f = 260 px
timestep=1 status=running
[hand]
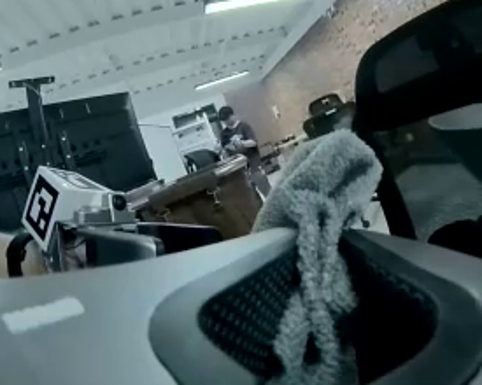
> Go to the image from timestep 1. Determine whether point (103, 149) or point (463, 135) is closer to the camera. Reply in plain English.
Point (463, 135) is nearer.
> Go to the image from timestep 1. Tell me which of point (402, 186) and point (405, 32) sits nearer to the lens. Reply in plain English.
The closer one is point (405, 32).
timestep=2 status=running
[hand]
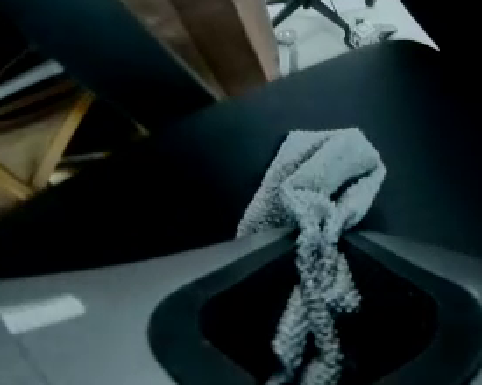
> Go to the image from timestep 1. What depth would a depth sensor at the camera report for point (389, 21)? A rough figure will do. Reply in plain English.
It's roughly 205 centimetres from the lens.
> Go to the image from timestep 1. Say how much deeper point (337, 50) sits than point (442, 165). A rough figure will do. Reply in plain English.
272 centimetres more distance.
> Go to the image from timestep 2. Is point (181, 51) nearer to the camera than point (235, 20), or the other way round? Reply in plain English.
Should be point (235, 20).
